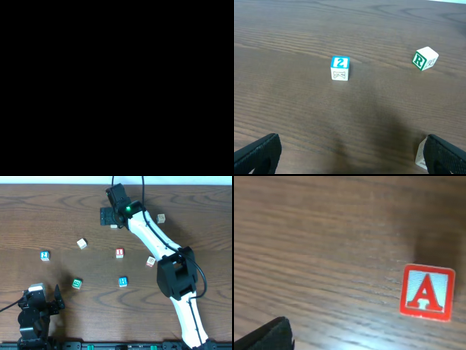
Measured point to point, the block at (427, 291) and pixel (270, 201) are 14 cm apart.
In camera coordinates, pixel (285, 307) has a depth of 20 cm.
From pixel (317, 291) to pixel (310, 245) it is 4 cm.
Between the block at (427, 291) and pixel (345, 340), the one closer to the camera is the block at (427, 291).
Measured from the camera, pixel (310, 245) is 20 cm away.
